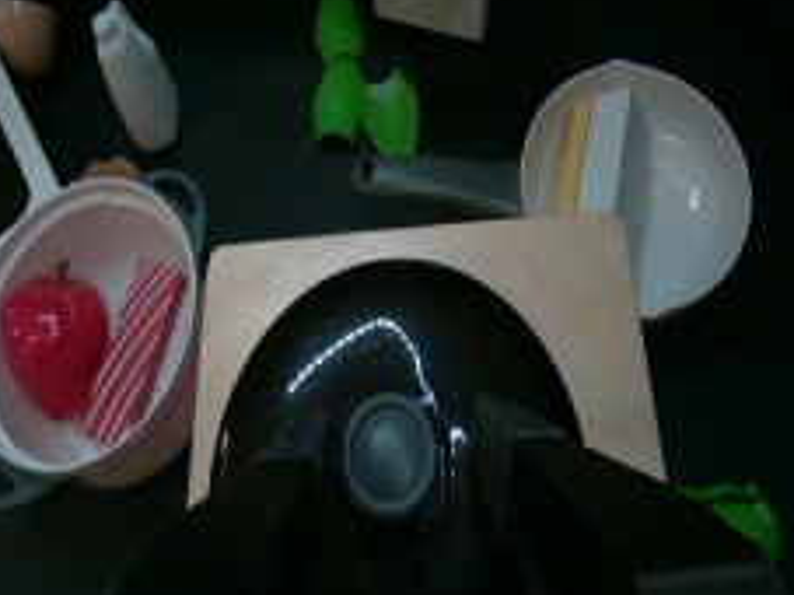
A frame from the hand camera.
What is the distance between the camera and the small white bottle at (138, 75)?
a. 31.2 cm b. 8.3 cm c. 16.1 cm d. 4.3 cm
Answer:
a. 31.2 cm
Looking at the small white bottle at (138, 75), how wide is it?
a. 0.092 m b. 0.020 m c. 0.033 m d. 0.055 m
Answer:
c. 0.033 m
